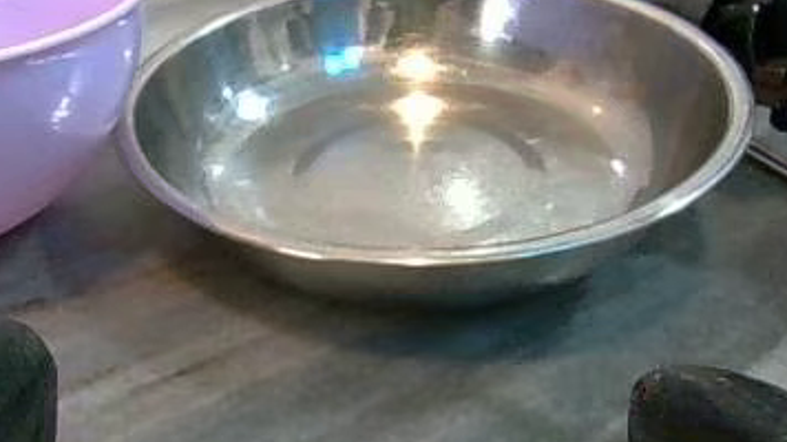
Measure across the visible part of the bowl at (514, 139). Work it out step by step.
Physical size: about 14.6 cm
Edge pixels: (120, 139), (746, 139)
Size in the image = 746 - 120 = 626 px
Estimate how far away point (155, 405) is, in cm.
18.4
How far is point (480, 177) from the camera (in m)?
0.262
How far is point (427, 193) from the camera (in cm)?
25.6
